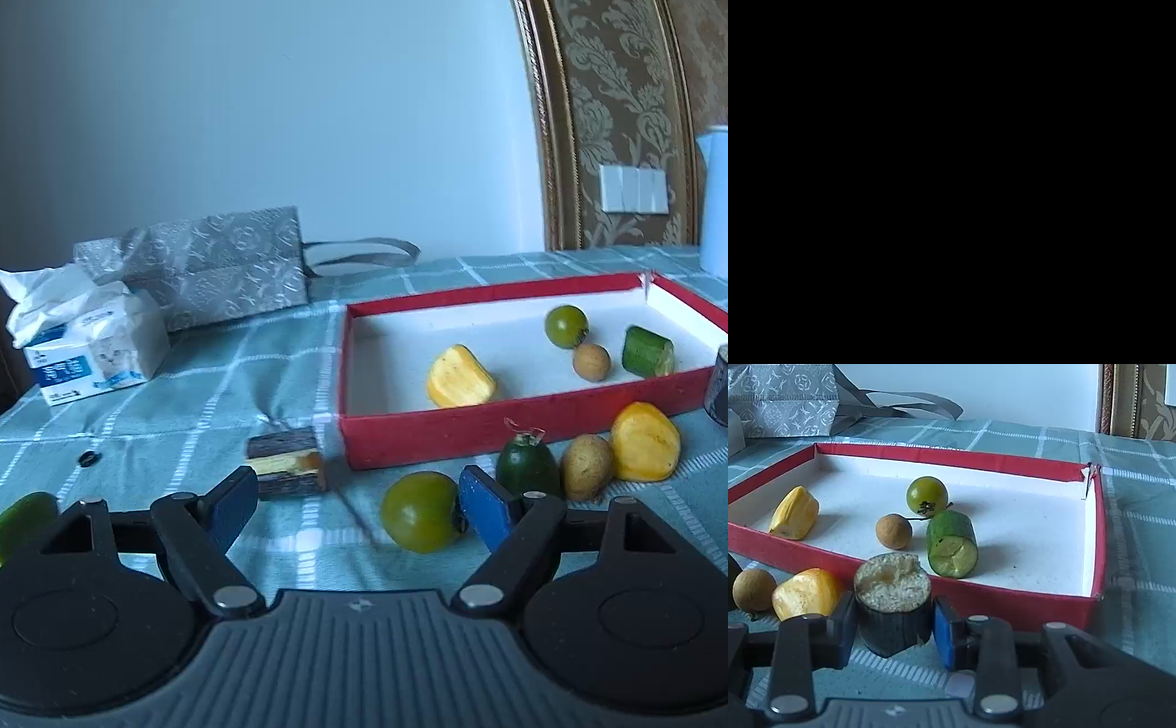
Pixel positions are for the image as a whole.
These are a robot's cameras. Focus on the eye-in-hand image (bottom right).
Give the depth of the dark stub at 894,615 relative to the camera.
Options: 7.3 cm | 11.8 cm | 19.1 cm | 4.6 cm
11.8 cm
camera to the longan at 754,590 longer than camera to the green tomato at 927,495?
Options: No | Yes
No
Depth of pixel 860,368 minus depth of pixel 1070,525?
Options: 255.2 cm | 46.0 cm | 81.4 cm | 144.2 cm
46.0 cm
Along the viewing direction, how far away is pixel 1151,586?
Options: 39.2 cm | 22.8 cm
22.8 cm
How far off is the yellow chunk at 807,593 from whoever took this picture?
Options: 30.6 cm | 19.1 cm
19.1 cm
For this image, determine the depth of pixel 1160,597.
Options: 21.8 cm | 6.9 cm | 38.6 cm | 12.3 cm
21.8 cm
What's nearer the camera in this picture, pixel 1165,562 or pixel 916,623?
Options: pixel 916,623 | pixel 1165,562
pixel 916,623
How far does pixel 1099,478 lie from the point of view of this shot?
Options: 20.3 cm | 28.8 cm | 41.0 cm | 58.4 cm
28.8 cm
